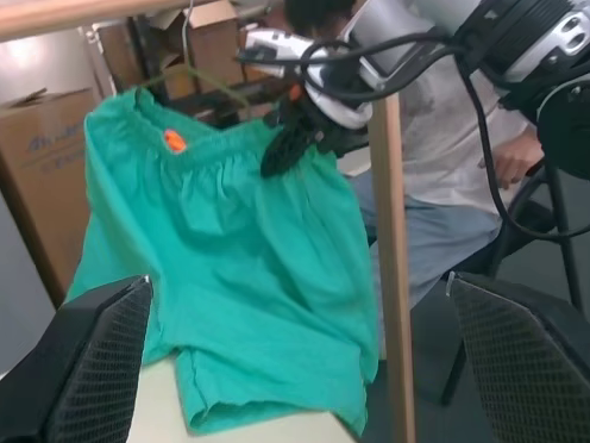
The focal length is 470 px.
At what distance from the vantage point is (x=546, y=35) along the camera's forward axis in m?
0.295

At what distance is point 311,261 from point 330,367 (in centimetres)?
9.4

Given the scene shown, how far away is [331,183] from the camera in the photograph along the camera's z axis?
41.8 centimetres

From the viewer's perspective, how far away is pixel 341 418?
367 millimetres

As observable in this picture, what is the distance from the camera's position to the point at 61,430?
5.8 cm

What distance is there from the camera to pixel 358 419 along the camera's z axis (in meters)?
0.373

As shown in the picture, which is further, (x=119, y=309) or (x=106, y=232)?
(x=106, y=232)

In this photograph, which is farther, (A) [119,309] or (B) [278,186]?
(B) [278,186]

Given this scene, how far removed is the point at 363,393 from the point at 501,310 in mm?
335

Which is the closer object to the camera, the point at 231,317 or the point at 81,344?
the point at 81,344

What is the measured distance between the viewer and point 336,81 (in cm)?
35.2

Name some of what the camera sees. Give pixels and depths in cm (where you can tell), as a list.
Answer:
- rack post [393, 257]: 69.8 cm
- teal shorts [230, 257]: 45.5 cm
- person [444, 113]
- wooden rail [62, 13]

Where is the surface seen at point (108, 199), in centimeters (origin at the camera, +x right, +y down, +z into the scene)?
(-17.7, -2.1, 43.7)

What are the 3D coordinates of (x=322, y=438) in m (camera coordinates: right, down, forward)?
(0.021, 0.163, 0.344)

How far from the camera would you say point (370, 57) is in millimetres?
343

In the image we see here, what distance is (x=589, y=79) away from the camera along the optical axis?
11.35 inches

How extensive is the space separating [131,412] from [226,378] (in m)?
0.319

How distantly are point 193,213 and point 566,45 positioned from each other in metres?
0.317
